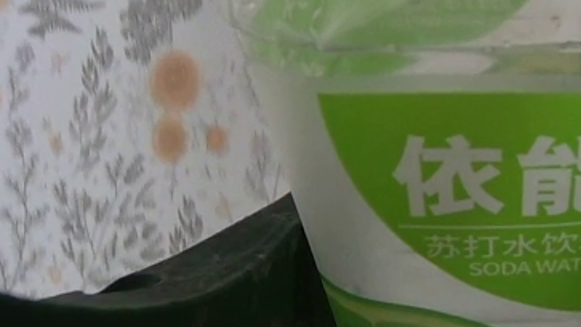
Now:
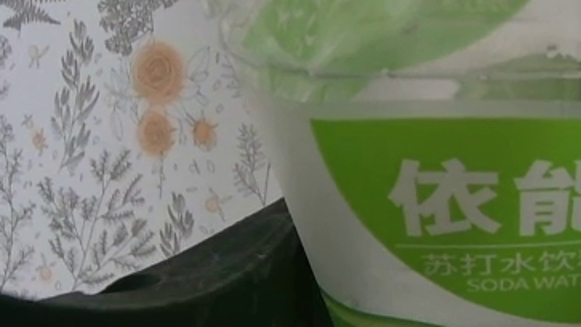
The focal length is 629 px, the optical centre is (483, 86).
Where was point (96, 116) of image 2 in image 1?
[113, 121]
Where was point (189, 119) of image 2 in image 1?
[203, 126]
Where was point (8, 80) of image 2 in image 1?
[29, 85]
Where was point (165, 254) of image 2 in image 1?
[171, 255]
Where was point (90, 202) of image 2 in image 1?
[103, 205]
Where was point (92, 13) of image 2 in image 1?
[113, 23]
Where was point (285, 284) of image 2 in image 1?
on the gripper
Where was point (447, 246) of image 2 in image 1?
moved
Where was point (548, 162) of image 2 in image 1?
moved
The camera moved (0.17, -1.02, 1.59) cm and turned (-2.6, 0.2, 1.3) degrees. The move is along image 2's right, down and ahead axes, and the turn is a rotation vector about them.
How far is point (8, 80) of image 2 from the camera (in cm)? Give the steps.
In image 1: (29, 85)
Lens distortion: too large to triangulate
Depth by eye ≈ 45.5 cm
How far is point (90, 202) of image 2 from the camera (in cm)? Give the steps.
In image 1: (103, 205)
Lens distortion: small
Without the rotation = (103, 205) rotated by (2.6, -0.2, -1.3) degrees = (105, 184)
Parallax in y = 184 − 202 = -18 px
Pixels from centre = 184 − 86 = 98 px
Depth = (focal length × move down − pixels from centre × move ahead) ÷ parallax = (629 × (-1.02) − 98 × 1.59) ÷ (-18) = (-641.58 − 155.82) ÷ (-18) = -797.4 ÷ (-18) = 44.3 cm
